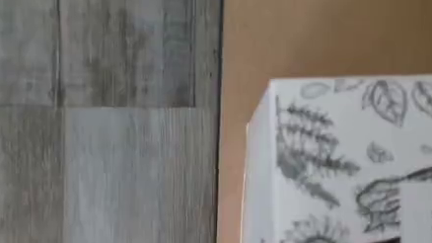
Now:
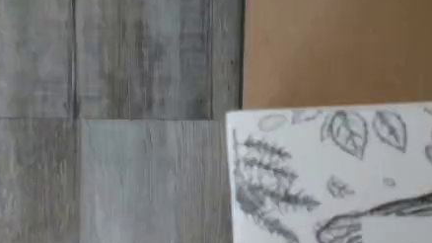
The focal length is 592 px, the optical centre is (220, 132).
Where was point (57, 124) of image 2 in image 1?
[42, 112]
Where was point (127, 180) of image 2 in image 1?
[111, 167]
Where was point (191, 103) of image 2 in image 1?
[174, 91]
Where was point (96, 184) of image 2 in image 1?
[79, 171]
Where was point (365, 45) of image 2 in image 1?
[341, 32]
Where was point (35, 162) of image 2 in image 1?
[19, 149]
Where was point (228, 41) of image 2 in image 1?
[211, 30]
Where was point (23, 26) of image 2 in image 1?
[8, 14]
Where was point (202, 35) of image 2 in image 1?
[185, 23]
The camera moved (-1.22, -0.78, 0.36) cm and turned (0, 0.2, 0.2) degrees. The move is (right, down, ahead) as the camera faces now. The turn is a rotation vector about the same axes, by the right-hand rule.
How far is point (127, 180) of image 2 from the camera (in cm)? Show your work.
Same point in image 1: (111, 167)
Lens distortion: small
With the camera's turn undone = (111, 167) rotated by (0, -0.2, -0.2) degrees = (109, 167)
Parallax in x = 109 - 127 = -18 px
Pixels from centre = 109 - 220 = -111 px
Depth = (focal length · move right - pixels from centre · move ahead) / parallax = (592 · (-1.22) - (-111) · 0.36) / (-18) = (-722.24 - (-39.96)) / (-18) = -682.28 / (-18) = 37.9 cm
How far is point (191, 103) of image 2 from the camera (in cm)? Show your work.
Same point in image 1: (174, 91)
Lens distortion: small
With the camera's turn undone = (174, 91) rotated by (0, -0.2, -0.2) degrees = (172, 91)
Parallax in x = 172 - 191 = -19 px
Pixels from centre = 172 - 220 = -48 px
Depth = (focal length · move right - pixels from centre · move ahead) / parallax = (592 · (-1.22) - (-48) · 0.36) / (-19) = (-722.24 - (-17.28)) / (-19) = -704.96 / (-19) = 37.1 cm
